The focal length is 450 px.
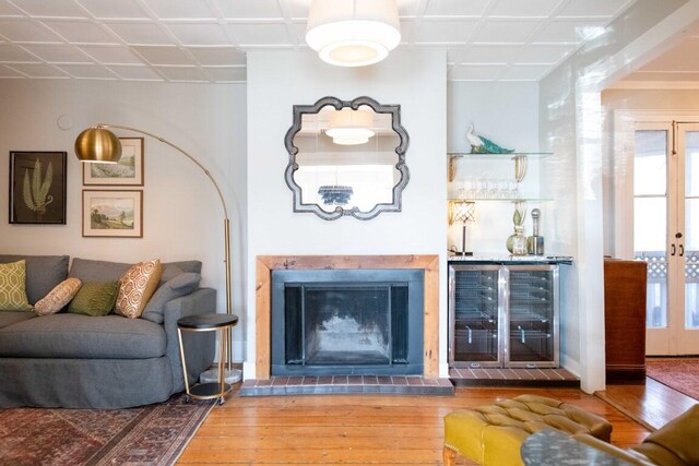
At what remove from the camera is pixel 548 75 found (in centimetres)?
400

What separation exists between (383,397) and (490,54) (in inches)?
109

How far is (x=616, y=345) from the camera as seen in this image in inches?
139

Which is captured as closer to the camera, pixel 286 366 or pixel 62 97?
pixel 286 366

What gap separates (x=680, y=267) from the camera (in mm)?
4285

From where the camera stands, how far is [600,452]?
100 cm

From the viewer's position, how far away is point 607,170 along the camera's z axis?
4.26 metres

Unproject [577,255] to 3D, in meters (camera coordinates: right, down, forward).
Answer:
(1.77, 0.18, 3.52)

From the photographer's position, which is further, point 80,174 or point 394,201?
point 80,174

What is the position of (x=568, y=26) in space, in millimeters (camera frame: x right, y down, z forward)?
(1506, -1420, 3119)

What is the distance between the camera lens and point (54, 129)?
4.28 metres

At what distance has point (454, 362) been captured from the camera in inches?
147

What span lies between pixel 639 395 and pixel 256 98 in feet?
11.9

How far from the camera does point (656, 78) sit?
4.14 metres

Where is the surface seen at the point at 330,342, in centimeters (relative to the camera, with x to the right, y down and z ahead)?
(-15, 88, 365)

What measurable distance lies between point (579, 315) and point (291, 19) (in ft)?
9.90

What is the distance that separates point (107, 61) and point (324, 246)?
238 cm

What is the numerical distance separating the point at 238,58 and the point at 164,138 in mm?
1170

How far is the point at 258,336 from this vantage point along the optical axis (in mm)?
3520

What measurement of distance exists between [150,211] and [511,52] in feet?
11.4
